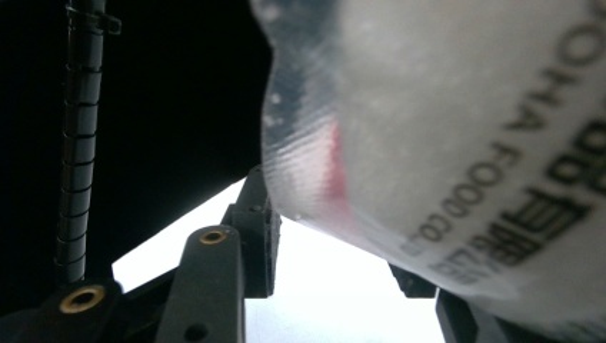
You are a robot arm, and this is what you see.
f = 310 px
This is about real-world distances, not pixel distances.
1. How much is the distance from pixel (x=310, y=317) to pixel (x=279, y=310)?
3.1 centimetres.
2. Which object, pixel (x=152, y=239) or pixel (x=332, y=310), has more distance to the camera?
Pixel (x=152, y=239).
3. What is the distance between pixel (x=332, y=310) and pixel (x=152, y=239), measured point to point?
26.5 centimetres.
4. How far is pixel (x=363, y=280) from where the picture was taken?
26.4 centimetres.
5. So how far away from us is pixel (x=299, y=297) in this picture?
27.2 centimetres.
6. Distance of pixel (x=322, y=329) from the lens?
24.4 centimetres.
